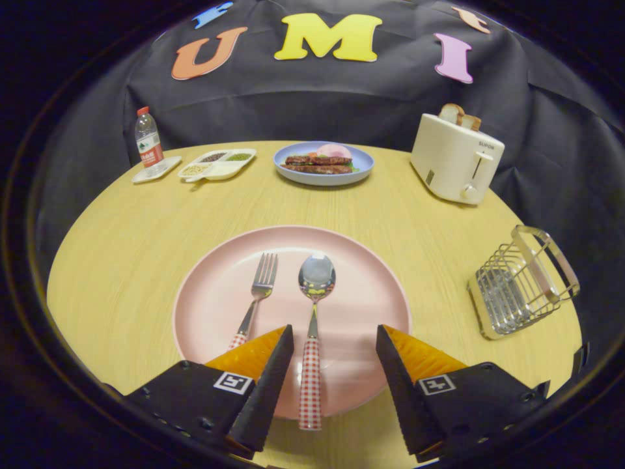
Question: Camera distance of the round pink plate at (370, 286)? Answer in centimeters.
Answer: Somewhere near 19.0 centimeters.

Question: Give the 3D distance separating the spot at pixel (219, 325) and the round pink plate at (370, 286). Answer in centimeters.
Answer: Best guess: 14.7 centimeters.

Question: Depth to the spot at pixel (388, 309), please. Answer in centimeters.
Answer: Roughly 16.8 centimeters.

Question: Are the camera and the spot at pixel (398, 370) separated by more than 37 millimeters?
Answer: Yes.

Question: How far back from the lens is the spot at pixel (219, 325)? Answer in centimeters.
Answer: It's roughly 15.2 centimeters from the lens.

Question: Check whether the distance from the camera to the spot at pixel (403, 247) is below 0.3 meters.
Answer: Yes.

